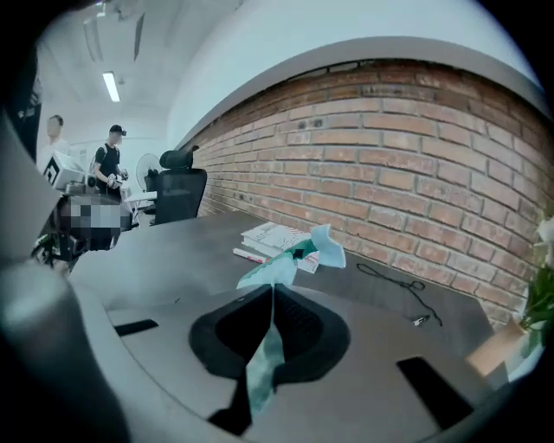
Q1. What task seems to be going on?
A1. The gripper seems to be picking up or moving a soft, pale teal item above the table.

Q2. Which is closer to where the photo was taken from, pixel <359, 234> or pixel <190, 173>?
A2. Pixel <359, 234>.

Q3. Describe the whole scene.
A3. A wide-angle camera looks out over a grey tabletop next to a brick wall, with a limp teal item held in front. A printed paper, a reddish marker-like object and a dark cable lie on the table, and there is a plant at the right edge. In the background are a black office chair, a fan and a person in a dark cap.

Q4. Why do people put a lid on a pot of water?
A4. To make it boil faster

Q5. Which has the lower depth value, pixel <320, 118> or pixel <246, 208>?
A5. Pixel <320, 118>.

Q6. is the point at <282, 267> further away than 0.08 m from cam
(Y/N)
A6. Y.

Q7. Camera-wise, pixel <285, 113> or pixel <389, 280>, which is closer?
A7. Pixel <389, 280>.

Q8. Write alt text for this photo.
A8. A fisheye view of a gripper holding a pale teal, fabric-like item over a grey table beside a brick wall.

